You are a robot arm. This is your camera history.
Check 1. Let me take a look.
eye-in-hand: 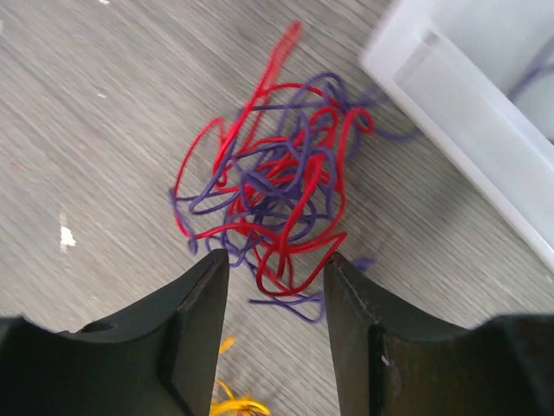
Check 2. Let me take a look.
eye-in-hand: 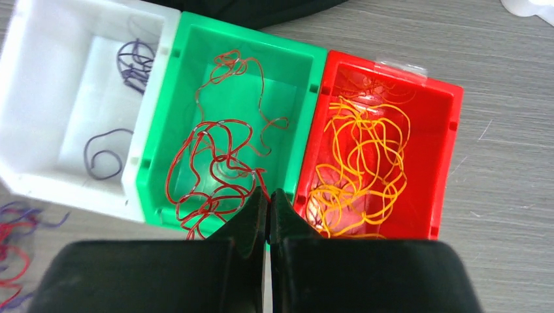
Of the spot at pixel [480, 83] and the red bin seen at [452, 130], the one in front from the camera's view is the red bin seen at [452, 130].
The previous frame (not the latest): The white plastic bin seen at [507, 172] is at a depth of 11.7cm.
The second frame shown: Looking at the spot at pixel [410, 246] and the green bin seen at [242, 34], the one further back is the green bin seen at [242, 34].
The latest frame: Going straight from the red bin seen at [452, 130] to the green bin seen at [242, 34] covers 18.9cm.
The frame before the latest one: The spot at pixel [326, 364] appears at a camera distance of 18.3cm.
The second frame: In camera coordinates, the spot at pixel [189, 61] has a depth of 23.7cm.
